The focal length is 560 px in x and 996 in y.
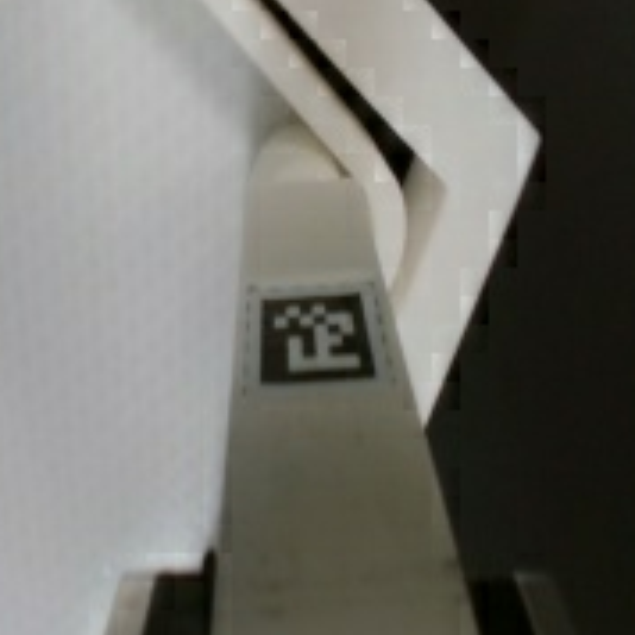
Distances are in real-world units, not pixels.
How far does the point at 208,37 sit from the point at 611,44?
132 millimetres

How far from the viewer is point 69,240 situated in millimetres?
177

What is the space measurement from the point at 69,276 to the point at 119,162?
0.090 feet

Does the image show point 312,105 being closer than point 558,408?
Yes

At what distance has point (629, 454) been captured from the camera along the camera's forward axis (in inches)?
9.06

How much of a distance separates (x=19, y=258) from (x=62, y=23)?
45mm

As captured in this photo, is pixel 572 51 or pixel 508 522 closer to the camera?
pixel 572 51

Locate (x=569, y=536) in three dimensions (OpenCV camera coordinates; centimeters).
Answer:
(10.2, 5.0, 23.4)

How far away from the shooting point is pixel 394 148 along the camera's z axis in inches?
7.04

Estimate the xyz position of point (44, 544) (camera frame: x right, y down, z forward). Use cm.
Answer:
(-9.7, 4.6, 19.8)

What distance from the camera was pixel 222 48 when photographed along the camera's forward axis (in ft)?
0.563

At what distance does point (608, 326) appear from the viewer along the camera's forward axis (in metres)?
0.215

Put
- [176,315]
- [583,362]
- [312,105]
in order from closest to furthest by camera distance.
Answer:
[312,105] → [176,315] → [583,362]

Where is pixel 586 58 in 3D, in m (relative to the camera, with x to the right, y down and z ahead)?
(0.089, -0.048, 0.191)

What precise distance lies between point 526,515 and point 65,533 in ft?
0.575

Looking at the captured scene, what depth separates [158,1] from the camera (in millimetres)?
166

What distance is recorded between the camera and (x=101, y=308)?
183 mm

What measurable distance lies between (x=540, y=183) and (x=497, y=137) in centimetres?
4.4

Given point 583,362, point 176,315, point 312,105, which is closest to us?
point 312,105

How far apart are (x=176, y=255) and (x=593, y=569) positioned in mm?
185

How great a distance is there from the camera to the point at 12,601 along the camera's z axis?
201 mm

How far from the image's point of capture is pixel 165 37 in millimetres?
168

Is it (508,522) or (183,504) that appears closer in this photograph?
(183,504)
